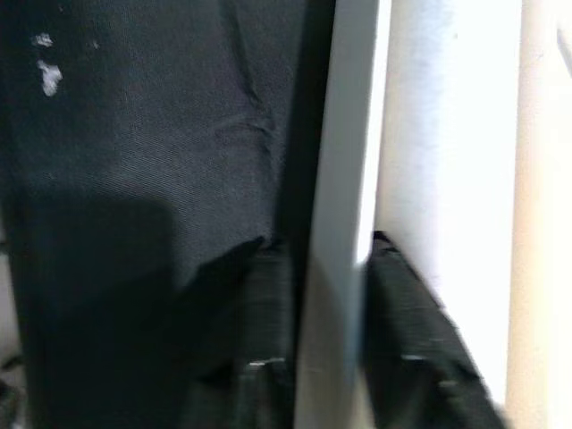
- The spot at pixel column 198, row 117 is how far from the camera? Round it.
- 10 cm.
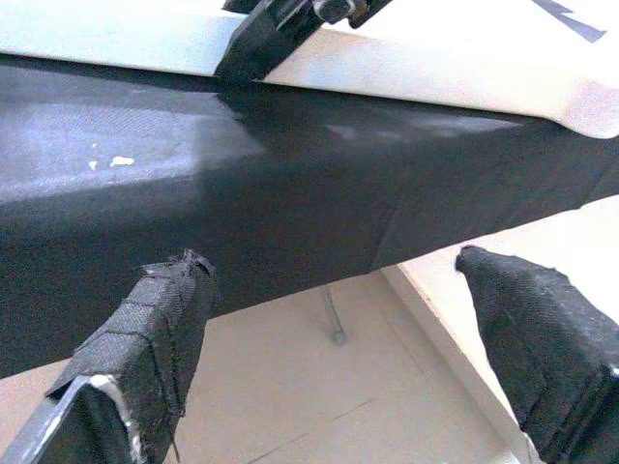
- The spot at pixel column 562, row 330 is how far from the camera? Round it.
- 7 cm.
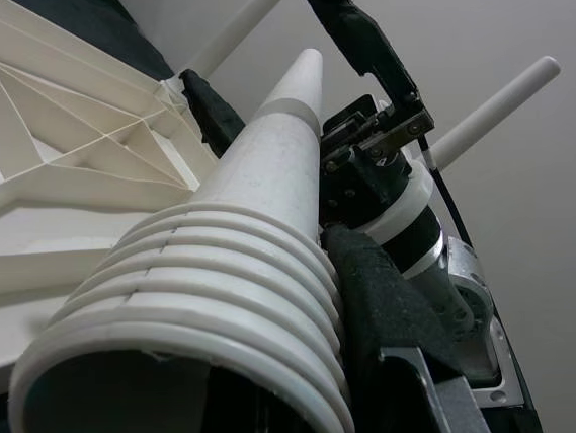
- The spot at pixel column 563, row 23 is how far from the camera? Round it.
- 61 cm.
